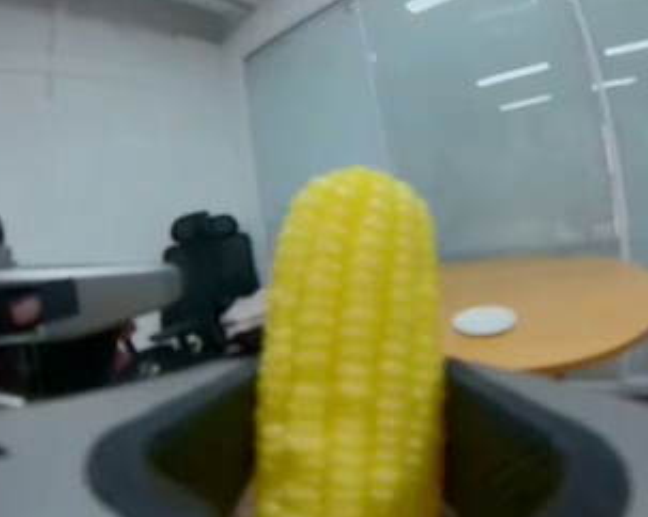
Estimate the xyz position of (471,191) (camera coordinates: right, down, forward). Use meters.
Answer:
(0.703, -0.309, 1.415)

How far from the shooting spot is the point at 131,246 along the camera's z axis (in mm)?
1842

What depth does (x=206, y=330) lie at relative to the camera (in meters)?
1.67

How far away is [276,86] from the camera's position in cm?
205.9

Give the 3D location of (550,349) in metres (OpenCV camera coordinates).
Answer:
(0.430, 0.189, 0.539)

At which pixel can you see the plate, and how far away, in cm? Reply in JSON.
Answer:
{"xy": [484, 321], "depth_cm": 72.3}

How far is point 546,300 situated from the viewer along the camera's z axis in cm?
77.5

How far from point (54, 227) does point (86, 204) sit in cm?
22.9

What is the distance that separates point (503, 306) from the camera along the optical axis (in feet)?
2.67

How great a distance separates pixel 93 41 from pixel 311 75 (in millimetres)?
1516

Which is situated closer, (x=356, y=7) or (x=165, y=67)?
(x=356, y=7)

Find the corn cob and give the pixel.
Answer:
(345, 449)

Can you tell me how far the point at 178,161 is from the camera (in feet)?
6.74

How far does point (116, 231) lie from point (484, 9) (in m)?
2.34

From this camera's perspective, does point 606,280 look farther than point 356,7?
No

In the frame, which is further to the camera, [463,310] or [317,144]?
[317,144]

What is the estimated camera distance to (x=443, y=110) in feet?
4.58

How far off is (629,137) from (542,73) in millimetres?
463

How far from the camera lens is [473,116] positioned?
131.4 cm
